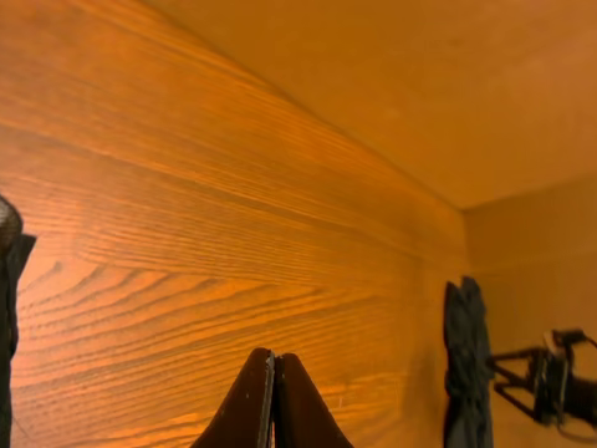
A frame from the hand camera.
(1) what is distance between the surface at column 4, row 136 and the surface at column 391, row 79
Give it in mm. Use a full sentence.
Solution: The segment joining the surface at column 4, row 136 and the surface at column 391, row 79 has a length of 436 mm.
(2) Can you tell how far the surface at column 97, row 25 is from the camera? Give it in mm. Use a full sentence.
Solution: From the viewpoint of this photo, the surface at column 97, row 25 is 332 mm away.
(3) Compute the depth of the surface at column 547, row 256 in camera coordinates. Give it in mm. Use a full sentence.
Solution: Looking through the camera, the surface at column 547, row 256 is about 1056 mm away.
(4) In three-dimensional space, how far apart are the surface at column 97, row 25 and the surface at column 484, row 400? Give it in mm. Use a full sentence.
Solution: The actual distance between the surface at column 97, row 25 and the surface at column 484, row 400 is close to 1026 mm.
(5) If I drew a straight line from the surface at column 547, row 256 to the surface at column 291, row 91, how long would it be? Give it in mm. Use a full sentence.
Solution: Measured point to point, the surface at column 547, row 256 and the surface at column 291, row 91 are 866 mm apart.
